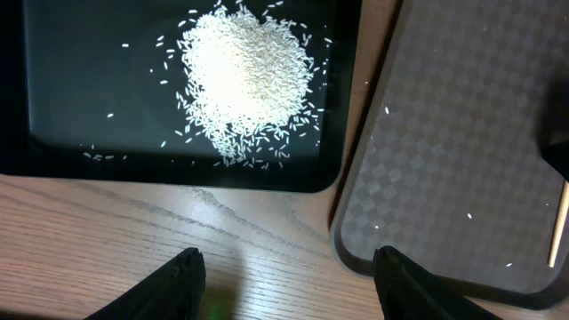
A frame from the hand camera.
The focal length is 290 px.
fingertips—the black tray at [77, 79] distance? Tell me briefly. Right now, the black tray at [77, 79] is 9.6 inches from the gripper tips.
